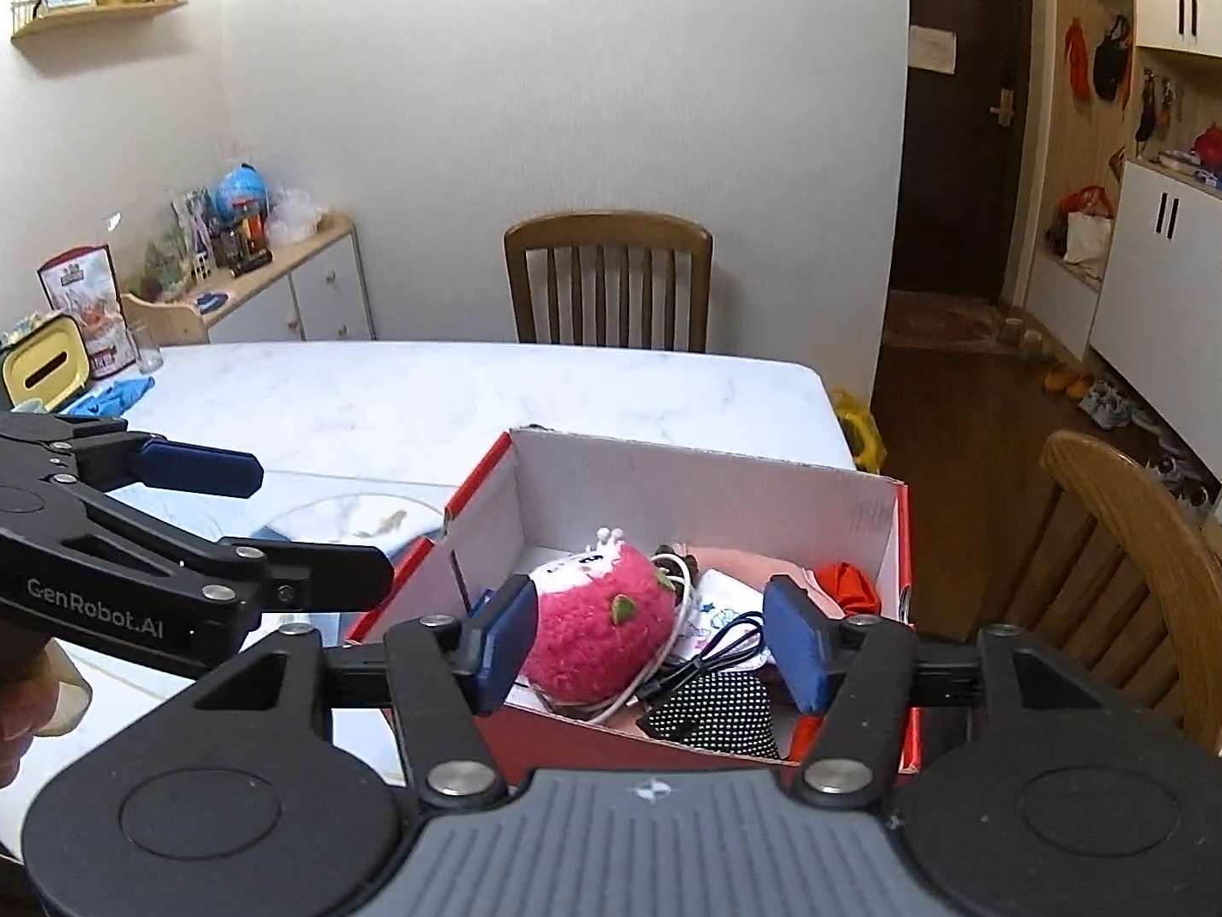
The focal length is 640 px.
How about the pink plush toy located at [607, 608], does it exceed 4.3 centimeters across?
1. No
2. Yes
2
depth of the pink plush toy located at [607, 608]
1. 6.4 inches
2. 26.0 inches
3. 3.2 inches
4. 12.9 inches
4
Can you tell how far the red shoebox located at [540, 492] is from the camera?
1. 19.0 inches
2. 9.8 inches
1
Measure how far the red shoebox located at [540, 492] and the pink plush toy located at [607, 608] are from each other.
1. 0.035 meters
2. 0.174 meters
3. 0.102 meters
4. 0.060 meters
2
